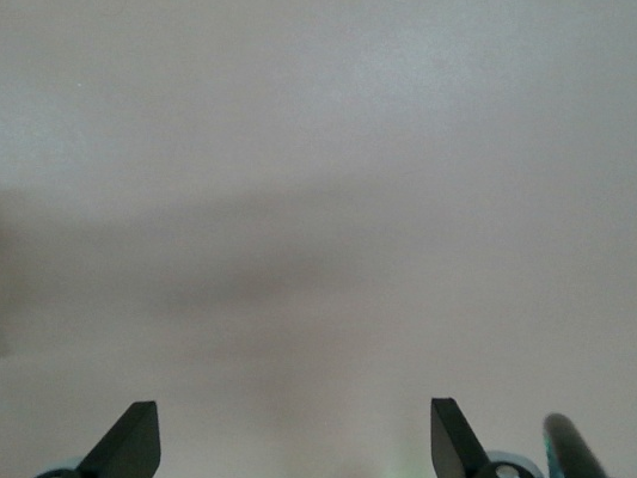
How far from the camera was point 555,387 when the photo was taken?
2.126 feet

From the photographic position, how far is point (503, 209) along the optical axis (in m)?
0.593

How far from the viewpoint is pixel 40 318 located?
67.3 cm

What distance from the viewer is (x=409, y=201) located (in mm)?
598

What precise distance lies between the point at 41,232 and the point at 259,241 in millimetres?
305

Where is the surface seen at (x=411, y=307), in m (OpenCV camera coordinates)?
(0.128, 0.094, 0.633)

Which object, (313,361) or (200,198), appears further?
(313,361)

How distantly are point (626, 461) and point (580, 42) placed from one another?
595mm

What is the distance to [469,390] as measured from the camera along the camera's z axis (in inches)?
25.88

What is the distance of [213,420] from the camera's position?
0.696 metres

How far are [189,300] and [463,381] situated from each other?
0.405 m

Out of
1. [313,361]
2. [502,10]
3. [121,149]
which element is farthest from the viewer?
[313,361]

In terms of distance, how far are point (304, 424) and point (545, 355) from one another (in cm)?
36.1

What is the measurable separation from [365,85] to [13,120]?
0.458 metres

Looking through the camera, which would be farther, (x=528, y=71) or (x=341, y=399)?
(x=341, y=399)

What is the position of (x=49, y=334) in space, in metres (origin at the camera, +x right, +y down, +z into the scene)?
(-0.393, 0.139, 0.678)

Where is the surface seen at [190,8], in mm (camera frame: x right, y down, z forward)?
(-155, -279, 558)

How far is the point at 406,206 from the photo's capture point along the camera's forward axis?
599 mm

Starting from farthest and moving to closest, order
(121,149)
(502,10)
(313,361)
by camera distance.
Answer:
1. (313,361)
2. (121,149)
3. (502,10)

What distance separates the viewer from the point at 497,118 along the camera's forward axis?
56.6 cm

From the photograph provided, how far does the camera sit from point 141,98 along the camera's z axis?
58.7 centimetres

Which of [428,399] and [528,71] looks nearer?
[528,71]

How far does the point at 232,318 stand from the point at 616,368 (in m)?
0.542
